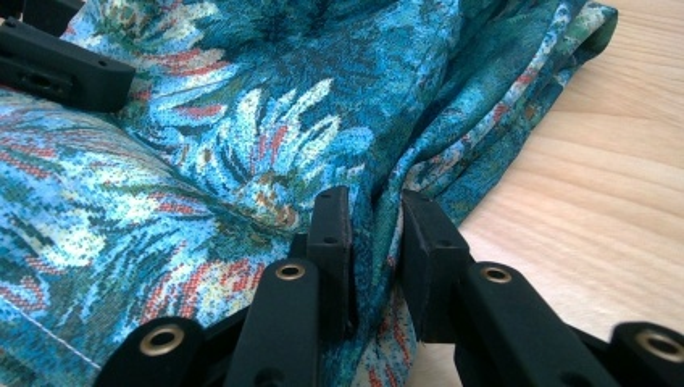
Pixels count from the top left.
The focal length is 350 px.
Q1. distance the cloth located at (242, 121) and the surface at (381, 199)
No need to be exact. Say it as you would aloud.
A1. Six centimetres.

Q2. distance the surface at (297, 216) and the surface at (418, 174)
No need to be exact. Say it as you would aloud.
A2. Four centimetres.

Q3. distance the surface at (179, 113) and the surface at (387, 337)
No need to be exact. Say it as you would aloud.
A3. Eleven centimetres.

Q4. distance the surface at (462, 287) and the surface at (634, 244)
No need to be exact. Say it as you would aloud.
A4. Eight centimetres.

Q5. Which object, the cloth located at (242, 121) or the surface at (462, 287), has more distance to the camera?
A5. The cloth located at (242, 121).

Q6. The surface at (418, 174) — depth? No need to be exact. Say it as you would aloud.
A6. Ten centimetres.

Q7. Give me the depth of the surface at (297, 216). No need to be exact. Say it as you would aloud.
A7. Ten centimetres.

